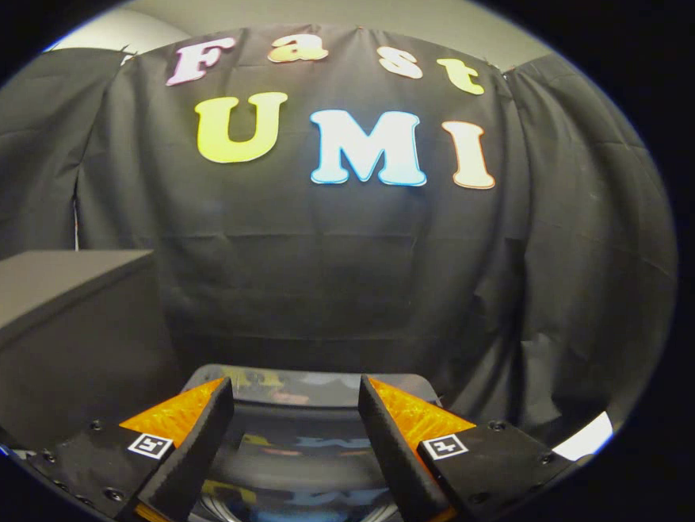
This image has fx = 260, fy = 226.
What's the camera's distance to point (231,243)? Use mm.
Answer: 749mm.
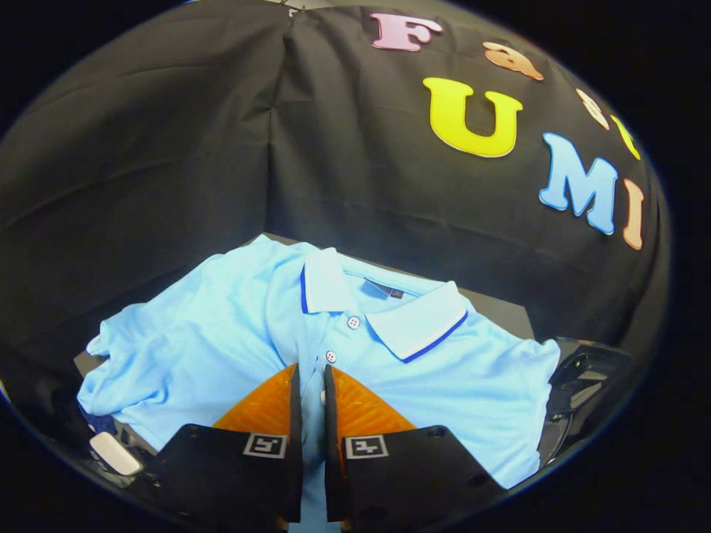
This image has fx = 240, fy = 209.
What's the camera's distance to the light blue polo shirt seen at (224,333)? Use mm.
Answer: 164mm.
